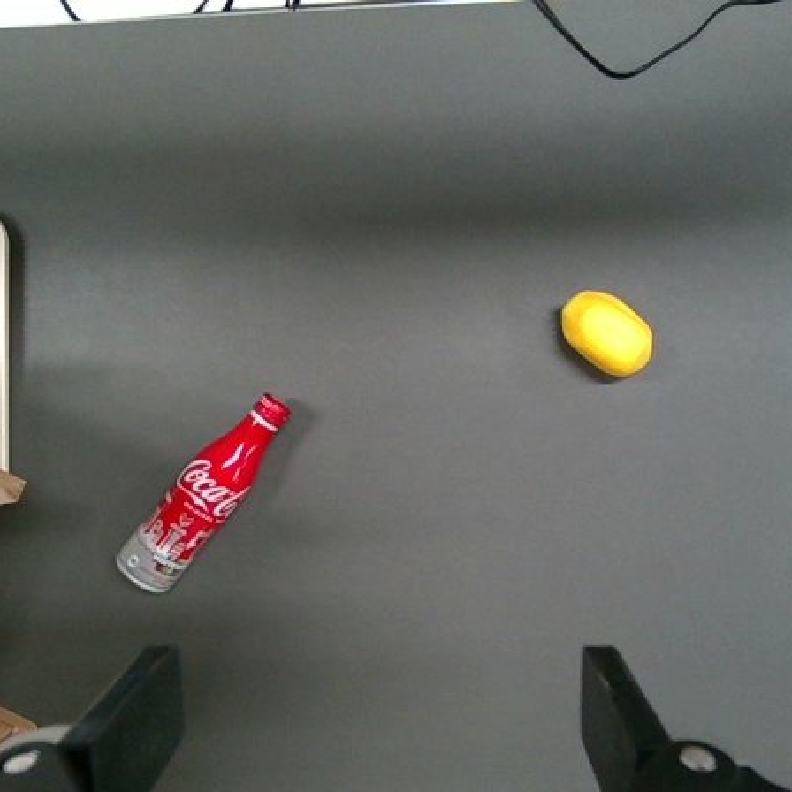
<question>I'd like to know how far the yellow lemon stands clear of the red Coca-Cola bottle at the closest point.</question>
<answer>approx. 23.7 centimetres</answer>
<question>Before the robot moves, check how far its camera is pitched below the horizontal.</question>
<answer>approx. 87 deg</answer>
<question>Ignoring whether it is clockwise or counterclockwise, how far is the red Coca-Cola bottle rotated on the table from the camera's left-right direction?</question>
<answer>approx. 50 deg</answer>
